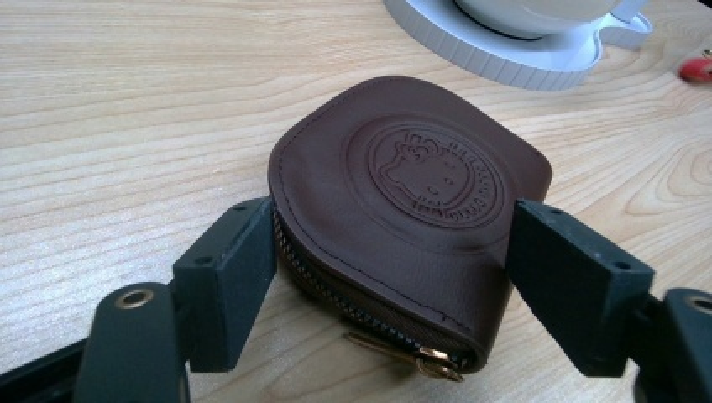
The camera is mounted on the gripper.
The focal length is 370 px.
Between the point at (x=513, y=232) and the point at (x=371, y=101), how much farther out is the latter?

Estimated 4.6 cm.

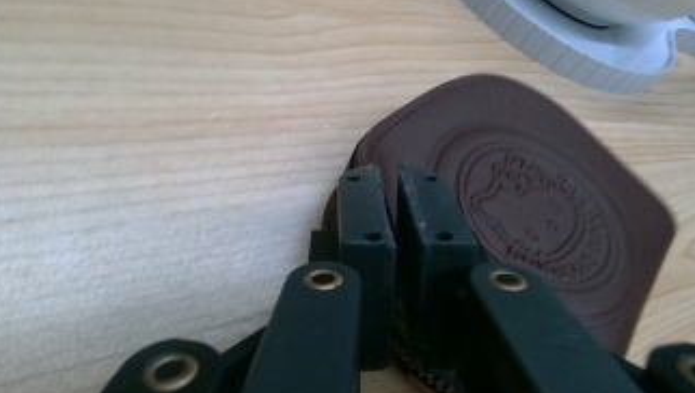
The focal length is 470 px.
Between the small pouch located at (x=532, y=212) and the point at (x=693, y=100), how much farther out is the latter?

Estimated 13.7 cm.

